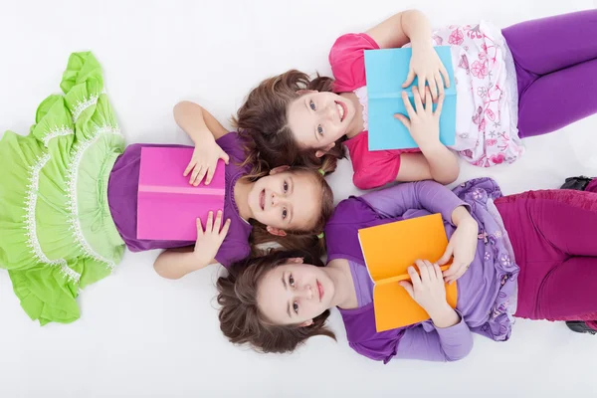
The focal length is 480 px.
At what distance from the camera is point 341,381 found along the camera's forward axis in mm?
1278

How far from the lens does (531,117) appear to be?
121 cm

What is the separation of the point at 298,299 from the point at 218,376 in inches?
15.4

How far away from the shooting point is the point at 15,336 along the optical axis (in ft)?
4.15

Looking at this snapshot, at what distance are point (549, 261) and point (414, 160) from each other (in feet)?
1.32

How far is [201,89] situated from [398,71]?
1.74 ft

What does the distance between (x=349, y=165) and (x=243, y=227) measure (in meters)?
0.34

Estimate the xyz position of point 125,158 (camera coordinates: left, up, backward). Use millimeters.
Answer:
(433, 101, -1198)

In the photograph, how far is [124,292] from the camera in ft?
4.20

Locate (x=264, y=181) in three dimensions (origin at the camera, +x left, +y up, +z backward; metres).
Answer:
(0.08, 0.04, -1.11)

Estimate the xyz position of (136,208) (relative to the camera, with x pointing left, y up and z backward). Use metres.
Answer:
(0.39, -0.02, -1.17)

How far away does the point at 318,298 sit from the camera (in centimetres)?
108

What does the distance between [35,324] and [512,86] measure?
1388mm

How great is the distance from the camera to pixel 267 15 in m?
1.32

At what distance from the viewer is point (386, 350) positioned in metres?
1.19

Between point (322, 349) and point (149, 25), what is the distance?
1002 mm

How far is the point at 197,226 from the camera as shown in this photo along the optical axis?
113cm

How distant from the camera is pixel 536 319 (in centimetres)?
123
